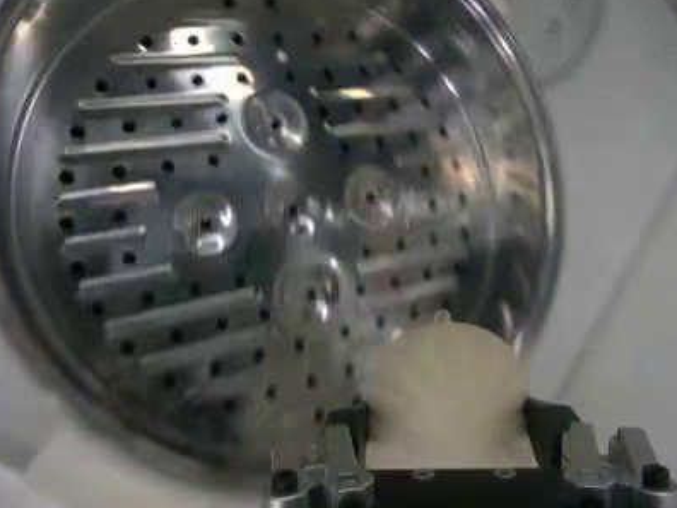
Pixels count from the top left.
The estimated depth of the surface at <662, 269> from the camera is 58 centimeters.
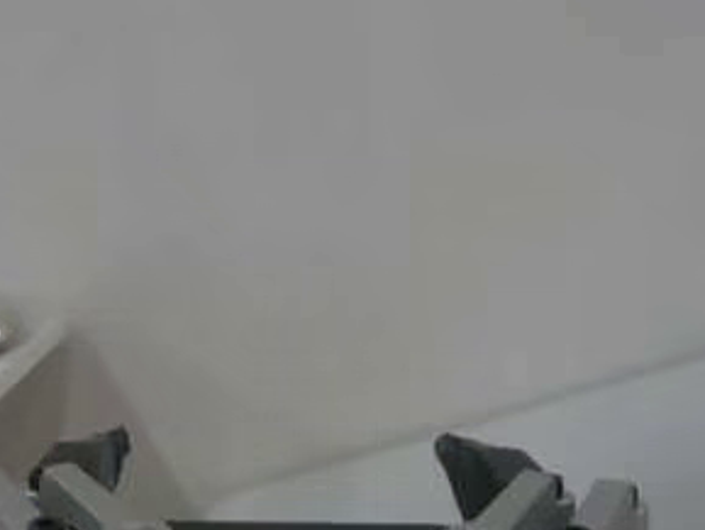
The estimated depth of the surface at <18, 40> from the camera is 65 centimeters.
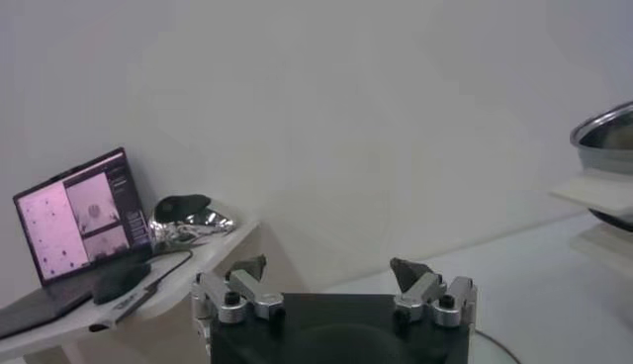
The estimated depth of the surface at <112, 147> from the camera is 77 centimeters.
